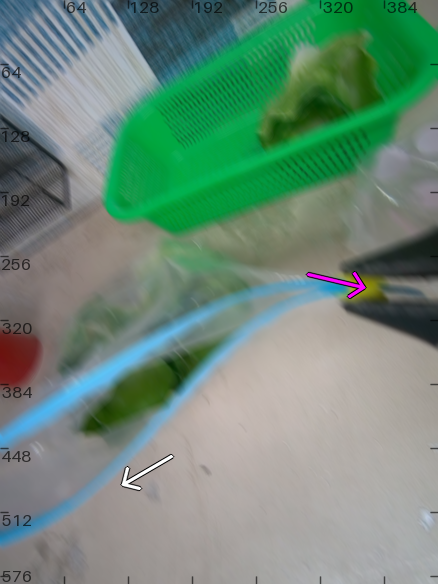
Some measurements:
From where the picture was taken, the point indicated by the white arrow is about 287 mm away.
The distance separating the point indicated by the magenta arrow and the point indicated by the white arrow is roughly 329 mm.
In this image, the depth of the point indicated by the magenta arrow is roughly 90 mm.
